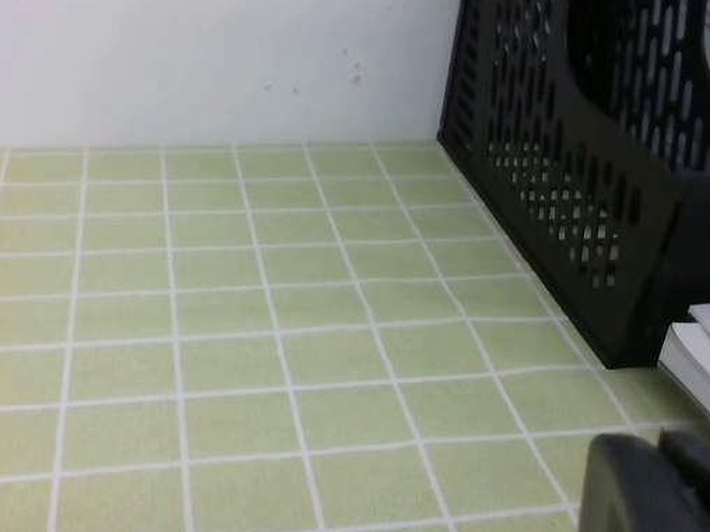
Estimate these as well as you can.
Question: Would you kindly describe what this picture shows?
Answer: A green surface with a grid of white lines lies in front of a white wall, with a black slotted plastic basket on the right, a white object beside it and a dark, blurry shape in the bottom right corner.

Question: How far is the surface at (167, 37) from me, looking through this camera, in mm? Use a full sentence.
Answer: The surface at (167, 37) lies at roughly 582 millimetres from the camera.

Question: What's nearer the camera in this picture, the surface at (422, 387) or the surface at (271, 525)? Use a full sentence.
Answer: Of the surface at (271, 525) and the surface at (422, 387), the one nearer the lens is the surface at (271, 525).

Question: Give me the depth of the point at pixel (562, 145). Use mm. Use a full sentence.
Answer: The depth at the point at pixel (562, 145) is 477 millimetres.

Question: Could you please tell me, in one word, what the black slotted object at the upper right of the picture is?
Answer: Basket

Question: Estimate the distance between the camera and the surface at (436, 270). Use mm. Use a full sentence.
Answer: In camera coordinates, the surface at (436, 270) has a depth of 507 millimetres.

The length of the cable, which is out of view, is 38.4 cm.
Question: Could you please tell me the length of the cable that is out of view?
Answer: 38.4 cm

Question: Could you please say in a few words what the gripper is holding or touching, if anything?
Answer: Nothing that can be seen

